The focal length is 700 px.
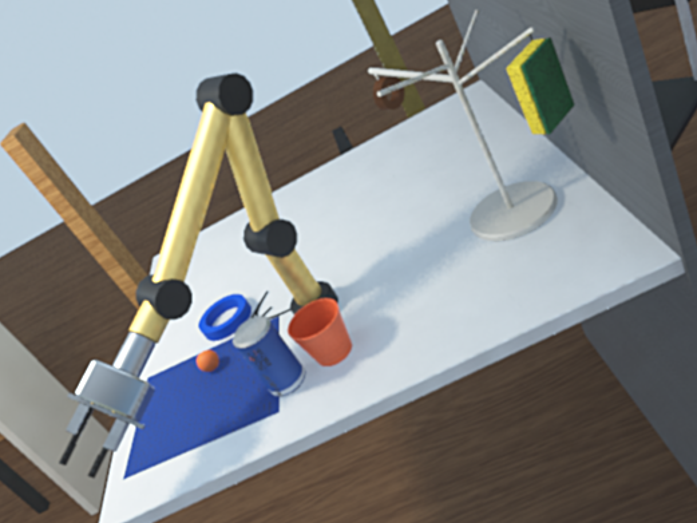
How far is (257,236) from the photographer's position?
113.4 centimetres

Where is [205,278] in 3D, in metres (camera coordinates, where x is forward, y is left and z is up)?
(1.557, 0.323, -0.039)

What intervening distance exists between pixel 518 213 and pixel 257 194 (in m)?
0.430

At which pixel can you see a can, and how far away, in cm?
[269, 356], 105.3 cm

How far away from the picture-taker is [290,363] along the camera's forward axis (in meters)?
1.081

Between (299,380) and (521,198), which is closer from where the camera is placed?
(299,380)

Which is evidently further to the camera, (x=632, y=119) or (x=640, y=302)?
(x=640, y=302)

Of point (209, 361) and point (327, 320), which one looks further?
point (209, 361)

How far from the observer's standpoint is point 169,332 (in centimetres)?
144.3

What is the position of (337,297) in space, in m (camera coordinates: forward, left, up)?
(1.237, 0.020, -0.064)

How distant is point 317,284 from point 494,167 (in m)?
0.356

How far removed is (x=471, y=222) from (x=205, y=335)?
542mm

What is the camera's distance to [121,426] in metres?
0.994

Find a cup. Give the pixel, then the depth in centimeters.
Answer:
(325,343), 106.9 centimeters

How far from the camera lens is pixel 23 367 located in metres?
2.546

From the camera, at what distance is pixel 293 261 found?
1169mm

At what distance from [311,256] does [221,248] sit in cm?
32.5

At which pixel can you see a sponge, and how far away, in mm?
(541, 86), 914 mm

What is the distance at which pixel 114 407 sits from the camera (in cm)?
98.6

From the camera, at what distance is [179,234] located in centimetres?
105.4
